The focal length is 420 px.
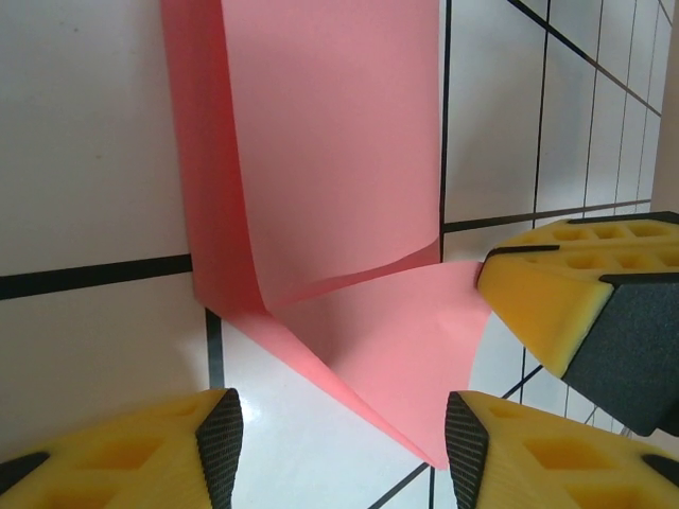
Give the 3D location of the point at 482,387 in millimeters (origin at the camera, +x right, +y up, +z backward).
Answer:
(73, -66, -212)

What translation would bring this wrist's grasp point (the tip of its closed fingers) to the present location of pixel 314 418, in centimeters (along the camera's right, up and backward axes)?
(-0.8, -1.4, -3.2)

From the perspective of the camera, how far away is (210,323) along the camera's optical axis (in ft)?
0.319

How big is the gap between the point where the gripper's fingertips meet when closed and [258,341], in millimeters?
29

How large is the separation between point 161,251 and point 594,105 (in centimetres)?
32.4

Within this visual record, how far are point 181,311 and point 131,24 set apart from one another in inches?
2.26

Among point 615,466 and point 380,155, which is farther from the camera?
point 380,155

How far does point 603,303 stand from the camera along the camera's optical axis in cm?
11.7

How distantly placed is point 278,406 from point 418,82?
0.115 metres

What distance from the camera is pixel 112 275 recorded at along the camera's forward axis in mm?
81

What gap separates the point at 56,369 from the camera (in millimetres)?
76

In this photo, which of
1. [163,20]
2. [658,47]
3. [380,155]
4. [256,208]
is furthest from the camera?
[658,47]

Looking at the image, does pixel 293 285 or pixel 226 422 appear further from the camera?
pixel 293 285

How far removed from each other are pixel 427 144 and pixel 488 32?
2.63 inches

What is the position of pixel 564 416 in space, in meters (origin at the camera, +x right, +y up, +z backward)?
(0.182, -0.128, -0.333)

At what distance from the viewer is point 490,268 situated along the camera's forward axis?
146mm

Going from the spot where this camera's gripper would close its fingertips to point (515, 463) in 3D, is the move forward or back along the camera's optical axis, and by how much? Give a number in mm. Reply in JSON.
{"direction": "back", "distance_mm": 33}

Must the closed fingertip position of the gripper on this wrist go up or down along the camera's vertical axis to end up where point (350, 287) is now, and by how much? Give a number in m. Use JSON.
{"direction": "up", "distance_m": 0.025}

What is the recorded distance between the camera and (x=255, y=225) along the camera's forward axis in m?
0.103

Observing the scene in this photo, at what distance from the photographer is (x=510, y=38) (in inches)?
7.53

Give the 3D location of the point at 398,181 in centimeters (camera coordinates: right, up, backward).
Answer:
(2.1, 2.5, -14.2)

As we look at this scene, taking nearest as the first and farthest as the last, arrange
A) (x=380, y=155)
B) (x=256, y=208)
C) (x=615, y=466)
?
(x=615, y=466) < (x=256, y=208) < (x=380, y=155)

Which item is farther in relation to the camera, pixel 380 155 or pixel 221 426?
pixel 380 155

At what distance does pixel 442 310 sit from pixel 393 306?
1.05 inches

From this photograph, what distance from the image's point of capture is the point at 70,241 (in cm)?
7.5

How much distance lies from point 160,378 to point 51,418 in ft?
0.067

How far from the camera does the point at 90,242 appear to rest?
7.7 cm
